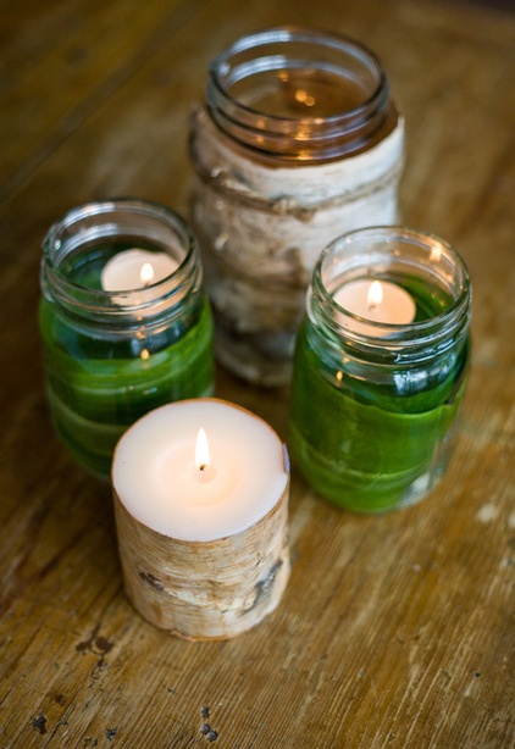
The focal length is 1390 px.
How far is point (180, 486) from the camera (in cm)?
57.3
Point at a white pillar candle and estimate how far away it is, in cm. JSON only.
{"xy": [203, 519], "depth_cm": 56.0}
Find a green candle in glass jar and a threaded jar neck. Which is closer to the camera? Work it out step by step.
Green candle in glass jar: pixel (380, 369), depth ≈ 59.0 cm
Threaded jar neck: pixel (299, 95), depth ≈ 69.2 cm
Compare the depths: 59.0 < 69.2
Answer: green candle in glass jar
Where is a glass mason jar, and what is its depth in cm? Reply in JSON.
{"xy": [286, 181], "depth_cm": 62.5}
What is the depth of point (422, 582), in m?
0.621
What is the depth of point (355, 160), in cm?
62.8
